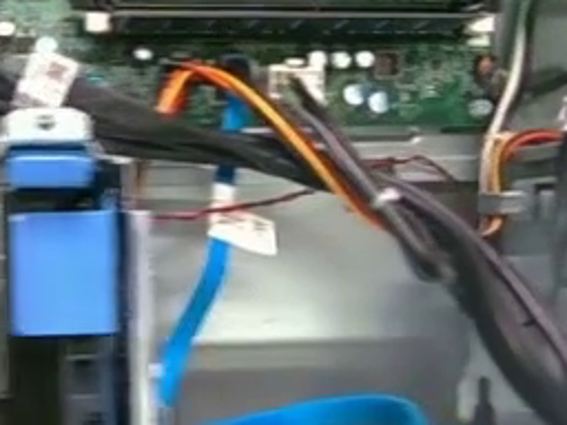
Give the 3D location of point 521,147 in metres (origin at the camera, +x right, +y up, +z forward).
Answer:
(0.085, 0.023, 0.332)

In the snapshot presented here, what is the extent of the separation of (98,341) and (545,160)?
189mm

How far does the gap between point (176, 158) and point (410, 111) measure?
11.4 centimetres

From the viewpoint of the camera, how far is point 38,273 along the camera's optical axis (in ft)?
0.599

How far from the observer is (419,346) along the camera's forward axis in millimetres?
369

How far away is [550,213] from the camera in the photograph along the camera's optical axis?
30.4 centimetres

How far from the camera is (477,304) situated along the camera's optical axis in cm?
26.2

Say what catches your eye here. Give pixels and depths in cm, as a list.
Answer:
- carrier (63, 364): 18.8 cm

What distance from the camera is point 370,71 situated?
34.6 centimetres

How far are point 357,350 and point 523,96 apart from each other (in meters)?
0.121

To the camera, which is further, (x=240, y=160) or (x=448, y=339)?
(x=448, y=339)

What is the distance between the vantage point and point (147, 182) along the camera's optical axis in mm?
284

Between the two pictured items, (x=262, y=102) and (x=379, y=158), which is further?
(x=379, y=158)

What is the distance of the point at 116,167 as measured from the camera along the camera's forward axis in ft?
0.644

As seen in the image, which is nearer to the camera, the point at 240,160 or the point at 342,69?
the point at 240,160

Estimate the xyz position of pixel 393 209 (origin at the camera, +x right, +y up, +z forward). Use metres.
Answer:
(0.034, 0.001, 0.287)

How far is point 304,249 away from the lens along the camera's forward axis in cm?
36.1

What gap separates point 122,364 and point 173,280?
0.493ft
